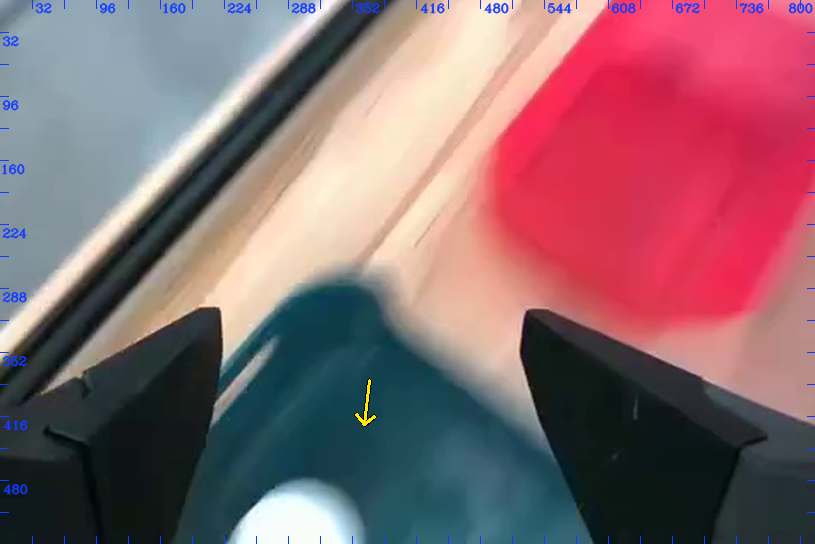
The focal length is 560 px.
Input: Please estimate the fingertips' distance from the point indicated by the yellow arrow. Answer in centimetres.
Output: 19.3 cm
